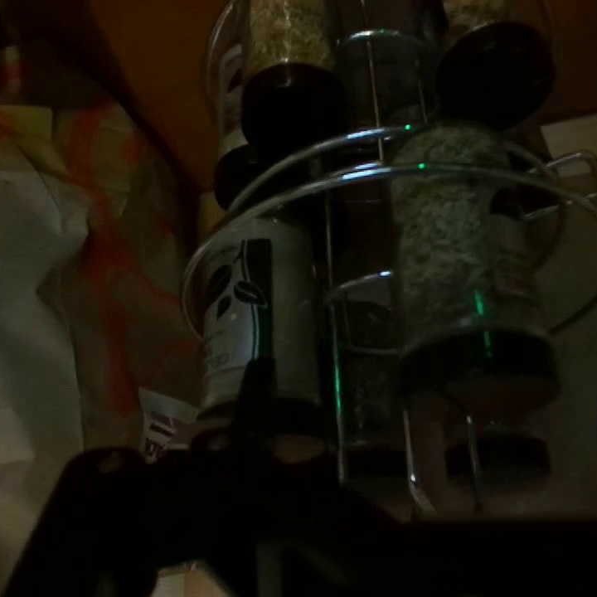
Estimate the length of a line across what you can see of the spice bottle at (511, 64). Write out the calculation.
Physical size ≈ 4.7 cm
Endpoints: (438, 64), (553, 64)
Size in pixels = 553 - 438 = 115 px
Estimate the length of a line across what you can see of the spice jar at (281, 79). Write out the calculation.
Physical size ≈ 3.9 cm
Endpoints: (244, 79), (337, 79)
Size in pixels = 337 - 244 = 93 px
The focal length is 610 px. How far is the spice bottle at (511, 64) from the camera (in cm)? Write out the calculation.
Distance from the camera = focal length · physical size / size in pixels = 610 · 4.7 / 115 = 24.9 cm
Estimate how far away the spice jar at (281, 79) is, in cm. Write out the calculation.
Distance from the camera = focal length · physical size / size in pixels = 610 · 3.9 / 93 = 25.6 cm
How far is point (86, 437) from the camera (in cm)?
24.8
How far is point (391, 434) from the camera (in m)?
0.227
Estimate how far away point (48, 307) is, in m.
0.264
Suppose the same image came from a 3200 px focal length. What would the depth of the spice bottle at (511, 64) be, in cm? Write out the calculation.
Distance from the camera = focal length · physical size / size in pixels = 3200 · 4.7 / 115 = 130.8 cm
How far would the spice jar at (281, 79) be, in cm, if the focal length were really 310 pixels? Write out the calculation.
Distance from the camera = focal length · physical size / size in pixels = 310 · 3.9 / 93 = 13.0 cm
